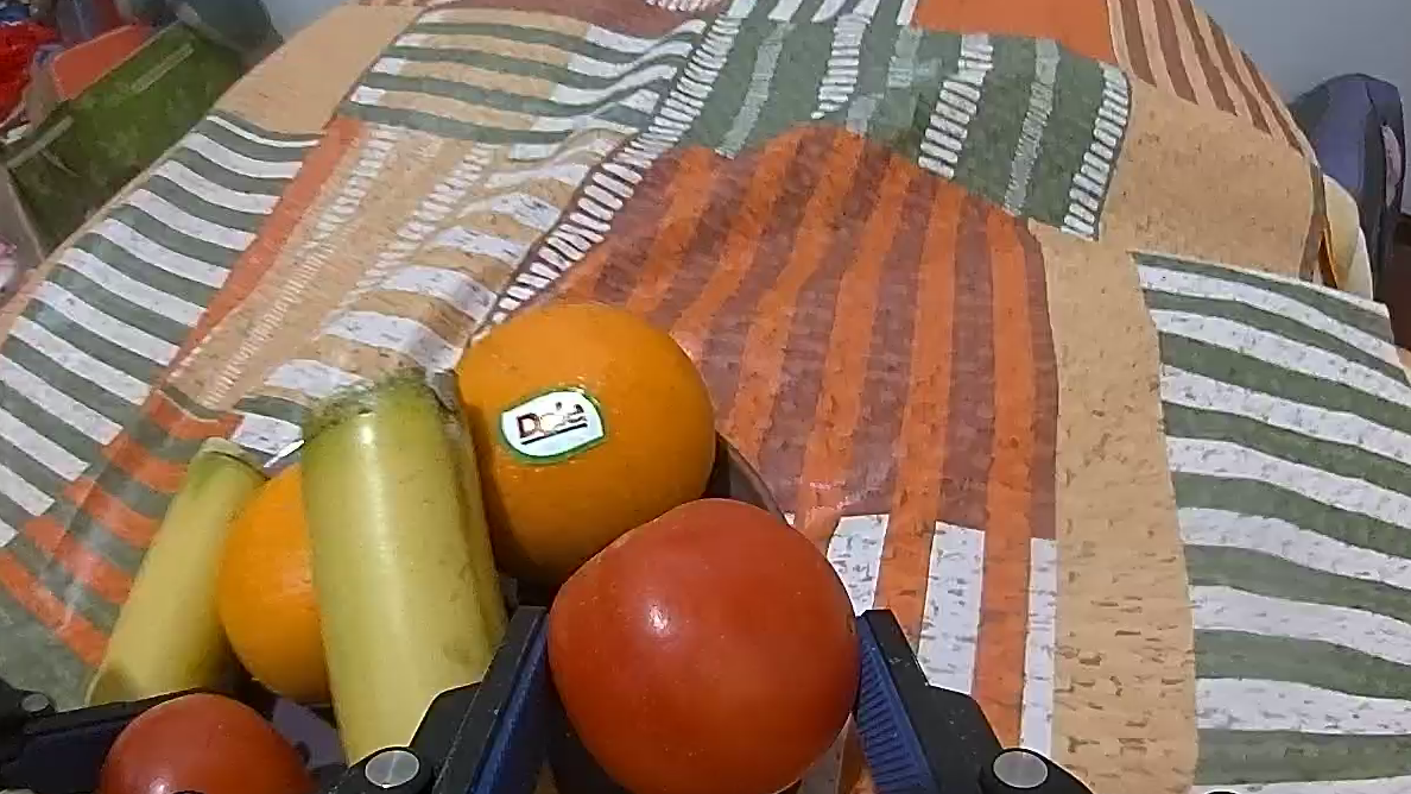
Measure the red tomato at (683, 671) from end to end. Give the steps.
Physical size: about 4.5 cm
Edge pixels: (575, 726), (845, 591)
Size in pixels = sqrt((845 - 575)^2 + (726 - 591)^2) = 302 px
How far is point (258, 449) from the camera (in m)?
0.217
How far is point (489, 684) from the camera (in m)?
0.095
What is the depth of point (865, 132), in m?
0.269
